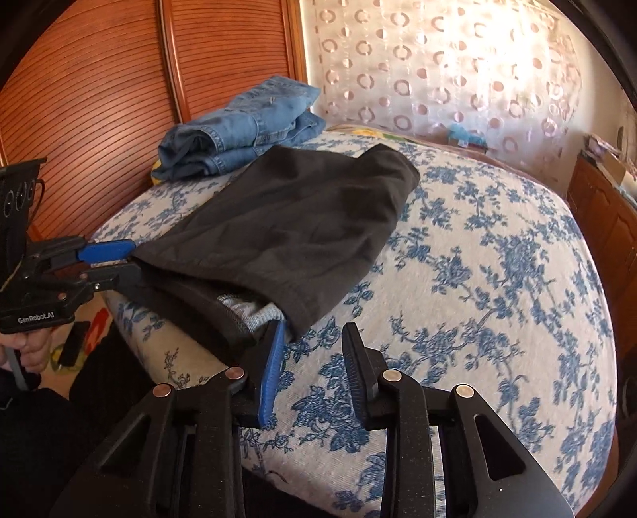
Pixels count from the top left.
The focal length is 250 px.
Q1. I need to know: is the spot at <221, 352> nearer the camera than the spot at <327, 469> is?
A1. no

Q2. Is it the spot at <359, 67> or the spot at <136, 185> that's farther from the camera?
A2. spot at <359, 67>

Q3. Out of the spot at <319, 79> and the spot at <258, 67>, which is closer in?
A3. spot at <258, 67>

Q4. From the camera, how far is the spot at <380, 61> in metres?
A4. 1.418

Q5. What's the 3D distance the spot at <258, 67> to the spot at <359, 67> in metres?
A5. 1.189

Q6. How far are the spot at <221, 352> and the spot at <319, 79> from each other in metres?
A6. 2.408

